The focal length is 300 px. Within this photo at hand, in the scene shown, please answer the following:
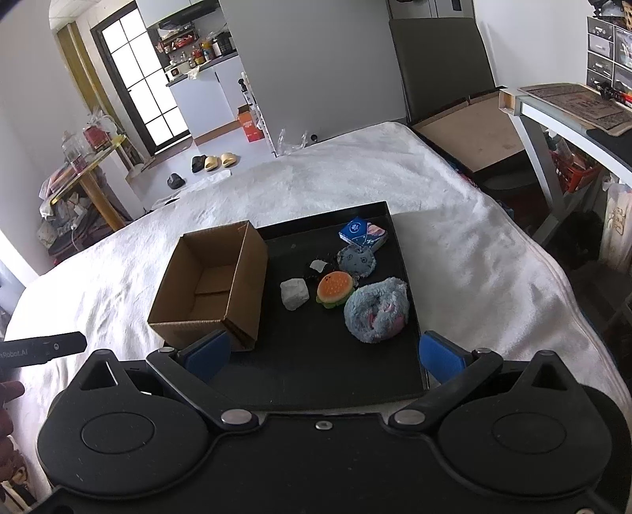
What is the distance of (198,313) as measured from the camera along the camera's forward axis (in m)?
0.466

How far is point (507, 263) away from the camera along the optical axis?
0.379 m

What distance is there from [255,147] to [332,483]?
220.4 centimetres

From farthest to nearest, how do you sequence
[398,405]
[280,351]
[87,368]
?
[280,351], [398,405], [87,368]

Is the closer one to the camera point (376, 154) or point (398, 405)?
point (398, 405)

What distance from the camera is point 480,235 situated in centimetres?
41.8

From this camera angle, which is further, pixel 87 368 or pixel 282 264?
pixel 282 264

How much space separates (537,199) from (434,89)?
460 millimetres

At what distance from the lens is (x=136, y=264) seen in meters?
0.660

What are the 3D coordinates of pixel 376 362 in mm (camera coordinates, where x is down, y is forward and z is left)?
(124, 348, -67)

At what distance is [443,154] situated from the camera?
0.604m

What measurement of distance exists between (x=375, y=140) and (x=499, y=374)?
741 millimetres

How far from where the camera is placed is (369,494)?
0.040 m

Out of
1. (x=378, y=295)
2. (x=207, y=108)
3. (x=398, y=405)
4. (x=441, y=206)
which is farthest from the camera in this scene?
(x=207, y=108)

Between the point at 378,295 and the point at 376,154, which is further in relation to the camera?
the point at 376,154

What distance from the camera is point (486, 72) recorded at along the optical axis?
74.2 centimetres

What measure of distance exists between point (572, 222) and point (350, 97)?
1.337 metres

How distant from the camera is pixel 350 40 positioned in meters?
1.258

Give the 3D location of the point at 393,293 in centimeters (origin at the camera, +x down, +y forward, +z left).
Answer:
(3.8, 34.6, -8.5)

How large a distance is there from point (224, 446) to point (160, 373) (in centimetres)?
3.9

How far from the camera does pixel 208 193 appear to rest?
2.605 feet

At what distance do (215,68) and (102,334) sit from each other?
7.929ft

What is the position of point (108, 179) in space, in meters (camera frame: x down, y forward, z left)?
(-0.520, 1.433, 1.344)
